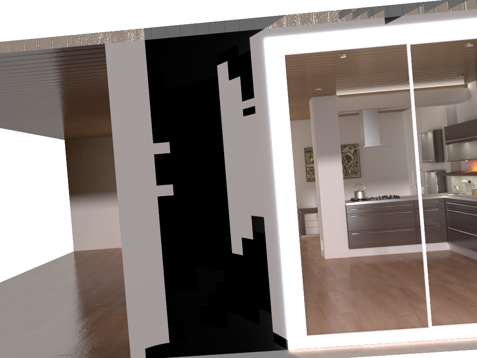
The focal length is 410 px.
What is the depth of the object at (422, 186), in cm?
712.9
